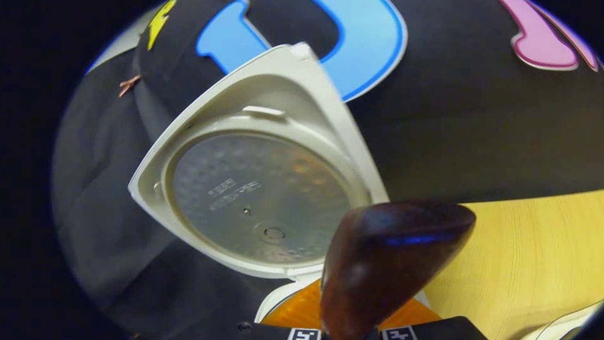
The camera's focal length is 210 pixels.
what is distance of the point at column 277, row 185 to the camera 0.160 meters
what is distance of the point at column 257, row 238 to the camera 0.204 meters
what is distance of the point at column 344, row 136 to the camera 0.113 meters
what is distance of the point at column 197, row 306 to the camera 0.536 meters
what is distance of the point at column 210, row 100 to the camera 0.112 meters
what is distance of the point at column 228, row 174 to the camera 0.161 meters
